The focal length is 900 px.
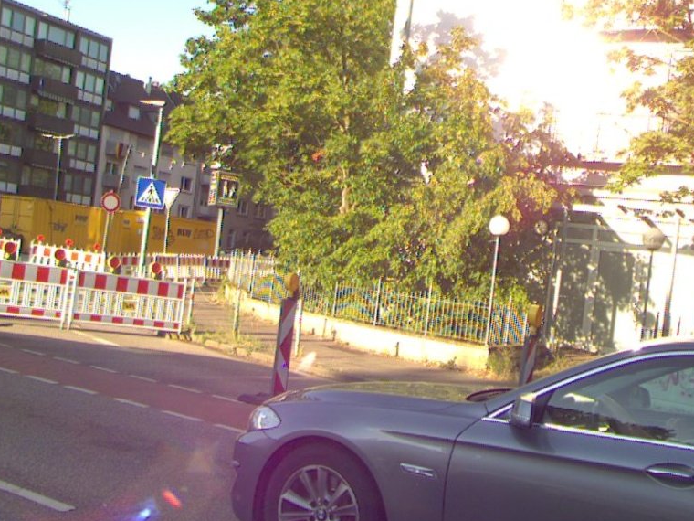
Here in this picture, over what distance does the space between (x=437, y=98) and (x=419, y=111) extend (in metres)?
0.52

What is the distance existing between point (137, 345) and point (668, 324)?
9342 millimetres

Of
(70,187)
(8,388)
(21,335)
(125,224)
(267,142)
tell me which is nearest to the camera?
(8,388)

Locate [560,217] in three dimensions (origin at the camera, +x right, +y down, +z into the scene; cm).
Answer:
(485, -93, 2034)

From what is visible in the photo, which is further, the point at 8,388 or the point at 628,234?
the point at 628,234

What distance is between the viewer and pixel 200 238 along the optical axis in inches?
2128

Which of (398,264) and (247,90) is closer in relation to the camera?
(398,264)

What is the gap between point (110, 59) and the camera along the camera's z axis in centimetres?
7990

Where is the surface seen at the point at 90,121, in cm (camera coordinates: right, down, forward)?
(-2195, -1154, 7843)

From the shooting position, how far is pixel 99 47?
79.0 meters

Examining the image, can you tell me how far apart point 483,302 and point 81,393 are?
9.63 meters

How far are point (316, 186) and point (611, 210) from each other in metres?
6.78

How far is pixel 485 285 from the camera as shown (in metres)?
17.5

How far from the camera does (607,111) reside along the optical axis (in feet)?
65.1

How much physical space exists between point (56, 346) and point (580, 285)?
11.6 m

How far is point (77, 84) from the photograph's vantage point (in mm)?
76789

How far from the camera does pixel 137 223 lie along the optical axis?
50683 millimetres

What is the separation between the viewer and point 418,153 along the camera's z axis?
1842 cm

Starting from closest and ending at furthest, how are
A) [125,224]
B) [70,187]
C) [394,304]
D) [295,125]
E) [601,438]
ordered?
1. [601,438]
2. [394,304]
3. [295,125]
4. [125,224]
5. [70,187]

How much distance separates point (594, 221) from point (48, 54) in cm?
6260

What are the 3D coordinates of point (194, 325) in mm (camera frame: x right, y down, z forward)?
(-3147, 1308, 18810)

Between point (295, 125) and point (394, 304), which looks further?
point (295, 125)

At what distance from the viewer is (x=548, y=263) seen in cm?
2040
